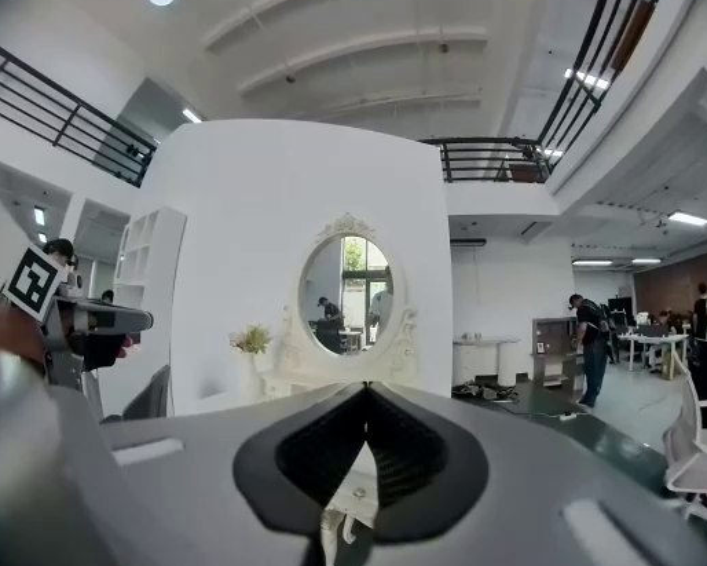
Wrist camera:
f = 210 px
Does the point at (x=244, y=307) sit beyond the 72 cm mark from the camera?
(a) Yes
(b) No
a
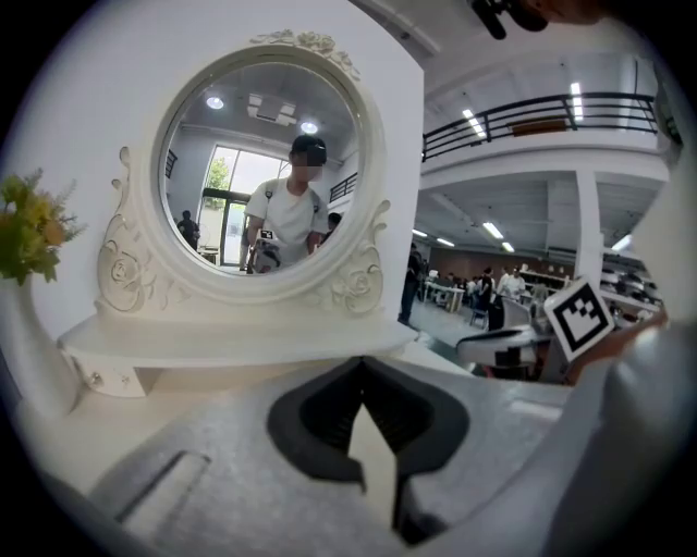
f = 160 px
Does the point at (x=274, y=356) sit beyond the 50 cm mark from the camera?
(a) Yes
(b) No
b
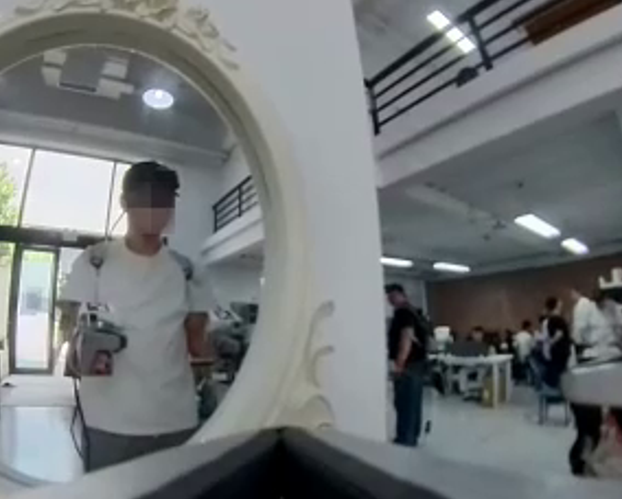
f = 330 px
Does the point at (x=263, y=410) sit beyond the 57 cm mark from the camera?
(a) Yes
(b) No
b
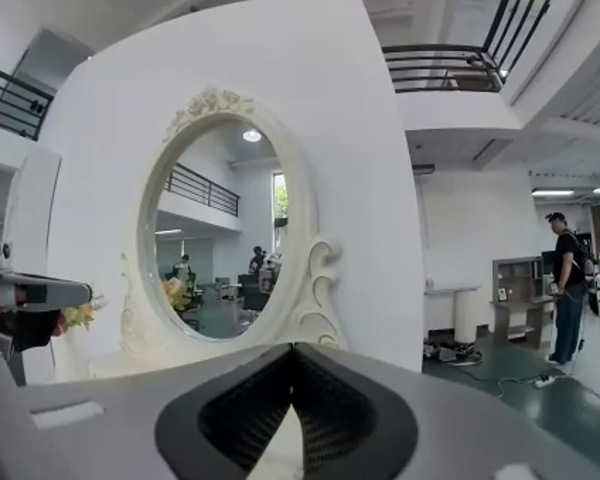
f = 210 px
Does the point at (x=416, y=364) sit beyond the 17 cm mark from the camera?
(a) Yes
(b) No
a
